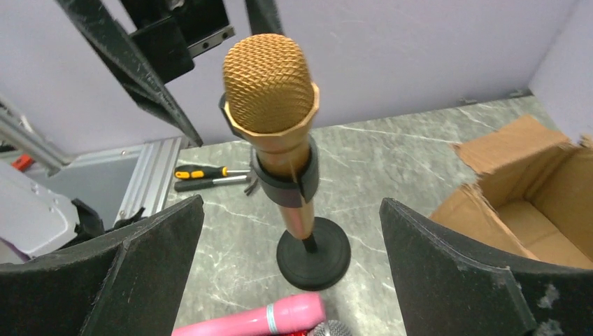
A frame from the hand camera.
Is the fingertip distance to the pink microphone at (x=291, y=315) shorter than 20 inches?
Yep
How far are the tips of the gripper jaws from the gold microphone at (x=270, y=108)? A rough figure will do. Tell me briefly.
Distance is 2 inches.
